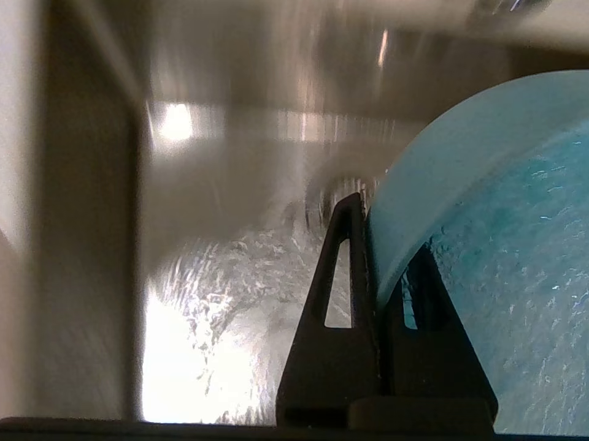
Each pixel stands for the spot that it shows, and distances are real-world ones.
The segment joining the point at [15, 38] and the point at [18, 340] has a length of 15.3 cm.
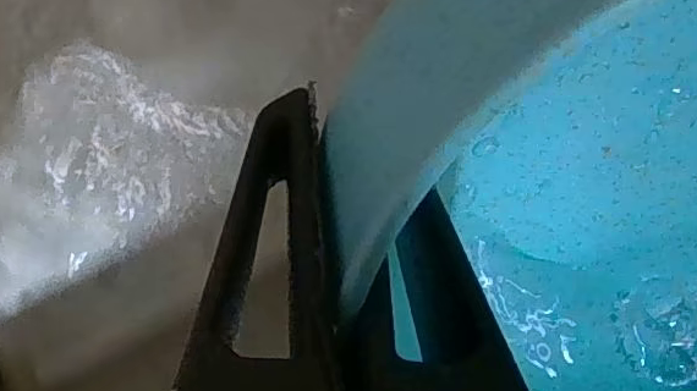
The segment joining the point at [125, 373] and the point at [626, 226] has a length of 36.7 cm.
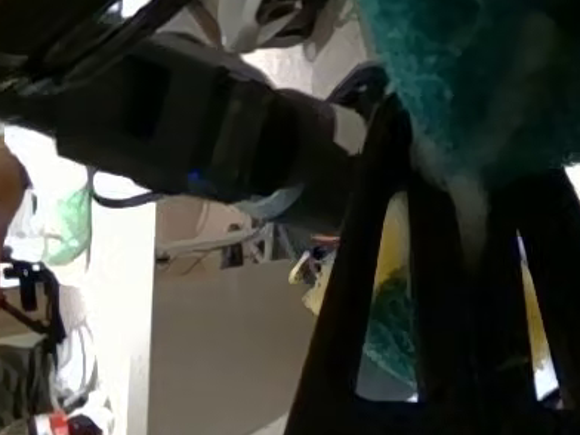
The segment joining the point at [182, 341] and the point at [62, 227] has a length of 54.6 cm.
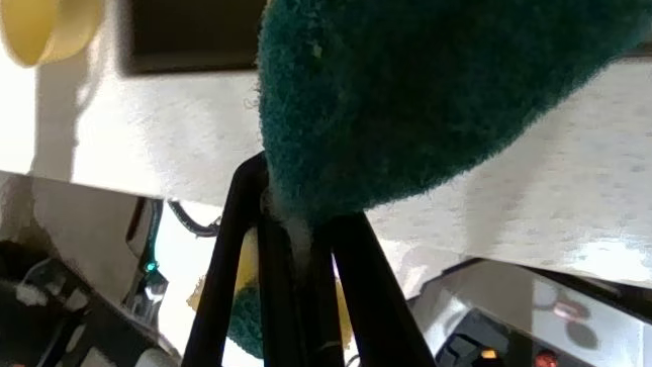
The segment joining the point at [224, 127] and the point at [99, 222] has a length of 184.4 cm.
